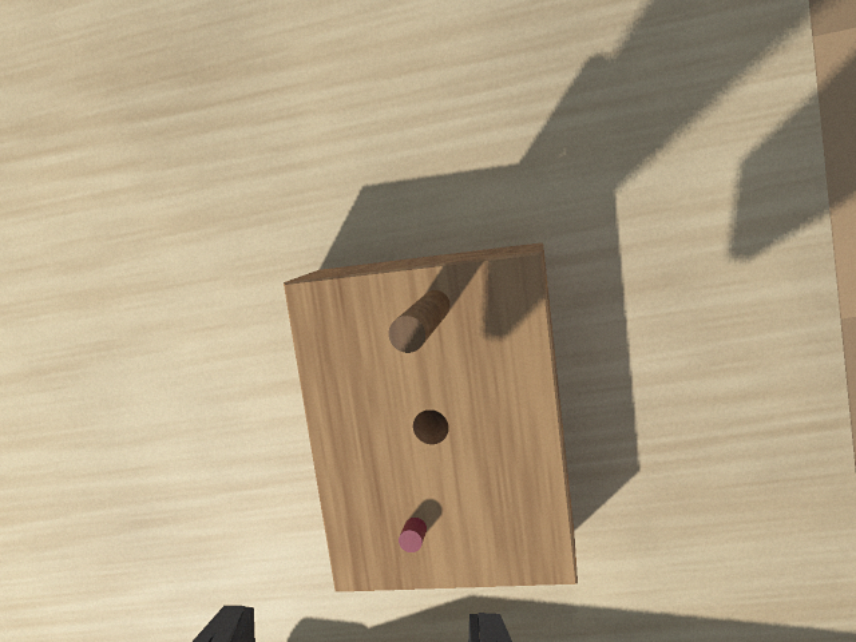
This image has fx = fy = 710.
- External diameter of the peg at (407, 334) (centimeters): 0.6 cm
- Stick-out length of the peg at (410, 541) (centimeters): 0.6 cm
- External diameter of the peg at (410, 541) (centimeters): 0.5 cm
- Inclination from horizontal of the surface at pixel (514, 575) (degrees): 0 deg
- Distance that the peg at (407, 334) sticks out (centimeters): 2.9 cm
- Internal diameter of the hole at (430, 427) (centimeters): 0.8 cm
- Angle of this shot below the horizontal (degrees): 76 deg
